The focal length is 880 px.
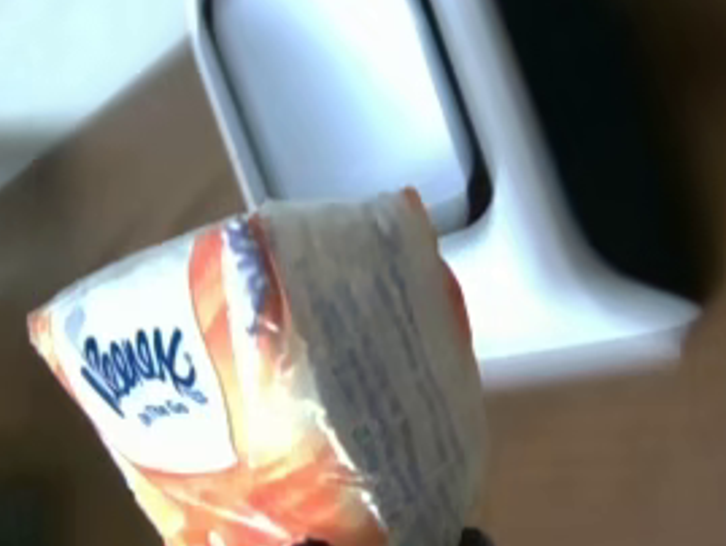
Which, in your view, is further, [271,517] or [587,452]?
[587,452]

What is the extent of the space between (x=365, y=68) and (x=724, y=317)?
0.101 meters

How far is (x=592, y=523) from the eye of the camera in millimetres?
227

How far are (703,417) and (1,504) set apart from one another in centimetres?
43.5

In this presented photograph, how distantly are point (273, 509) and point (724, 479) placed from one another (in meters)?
0.151

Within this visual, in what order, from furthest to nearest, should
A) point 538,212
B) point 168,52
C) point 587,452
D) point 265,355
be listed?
point 168,52 → point 587,452 → point 538,212 → point 265,355

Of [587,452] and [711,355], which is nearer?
[711,355]

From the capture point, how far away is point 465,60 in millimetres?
164

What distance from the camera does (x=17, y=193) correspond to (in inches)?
23.41

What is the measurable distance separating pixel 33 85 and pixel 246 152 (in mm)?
291

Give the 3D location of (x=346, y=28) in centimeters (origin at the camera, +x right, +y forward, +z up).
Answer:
(-0.3, 18.3, 5.1)

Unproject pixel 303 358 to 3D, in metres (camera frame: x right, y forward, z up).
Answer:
(-0.005, 0.079, -0.008)

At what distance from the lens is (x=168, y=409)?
8.9 cm

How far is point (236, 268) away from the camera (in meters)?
0.081

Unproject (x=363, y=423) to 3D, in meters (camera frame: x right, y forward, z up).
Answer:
(0.000, 0.080, -0.014)

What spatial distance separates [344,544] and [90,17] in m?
0.361

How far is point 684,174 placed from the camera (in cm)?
21.2

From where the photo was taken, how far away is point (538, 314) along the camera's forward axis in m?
0.170

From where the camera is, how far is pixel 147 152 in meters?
0.445

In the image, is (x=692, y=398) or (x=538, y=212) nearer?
(x=538, y=212)

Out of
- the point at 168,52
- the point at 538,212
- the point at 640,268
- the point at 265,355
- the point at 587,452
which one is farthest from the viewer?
the point at 168,52

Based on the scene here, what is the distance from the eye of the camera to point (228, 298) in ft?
0.267

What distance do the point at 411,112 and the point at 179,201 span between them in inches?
10.07
